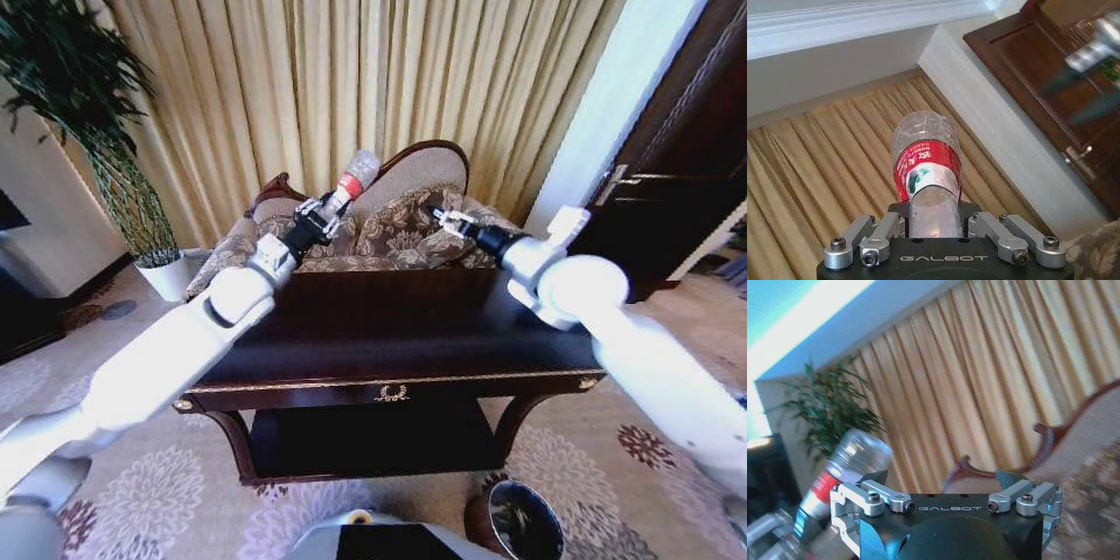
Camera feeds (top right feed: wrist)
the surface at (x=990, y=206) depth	8.9 feet
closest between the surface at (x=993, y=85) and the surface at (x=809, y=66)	The surface at (x=809, y=66)
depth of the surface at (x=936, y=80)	8.5 feet
